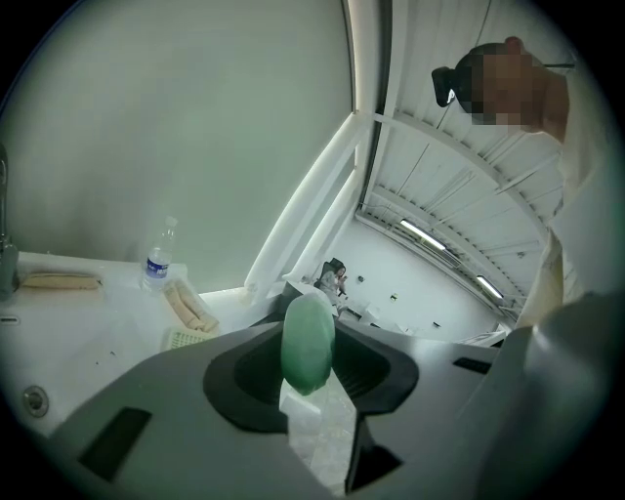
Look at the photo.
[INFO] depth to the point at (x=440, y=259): 302 centimetres.
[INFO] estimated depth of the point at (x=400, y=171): 200 centimetres.
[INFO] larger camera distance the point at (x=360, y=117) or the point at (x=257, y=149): The point at (x=360, y=117).
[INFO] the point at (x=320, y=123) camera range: 92 centimetres.
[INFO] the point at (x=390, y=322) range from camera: 333 centimetres.
